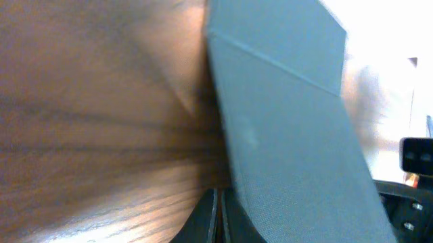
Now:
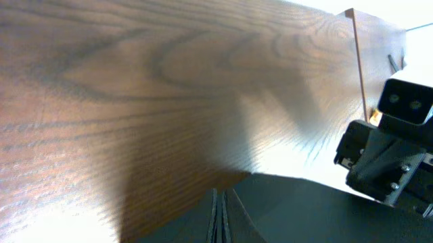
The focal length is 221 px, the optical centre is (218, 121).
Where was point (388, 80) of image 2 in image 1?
moved
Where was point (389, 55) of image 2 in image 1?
[428, 115]
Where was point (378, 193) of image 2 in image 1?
moved
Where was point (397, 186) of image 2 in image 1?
out of view
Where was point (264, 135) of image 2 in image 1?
hidden
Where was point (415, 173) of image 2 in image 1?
out of view
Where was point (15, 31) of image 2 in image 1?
out of view
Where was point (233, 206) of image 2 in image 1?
on the gripper
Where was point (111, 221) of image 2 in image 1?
out of view
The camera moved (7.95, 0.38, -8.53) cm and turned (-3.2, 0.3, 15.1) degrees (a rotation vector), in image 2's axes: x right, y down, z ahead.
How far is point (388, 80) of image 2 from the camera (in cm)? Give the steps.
Same point in image 1: it moved, so can't triangulate
Depth ≈ 21.9 cm
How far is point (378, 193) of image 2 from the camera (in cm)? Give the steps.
Same point in image 1: it moved, so can't triangulate
Depth ≈ 20.6 cm
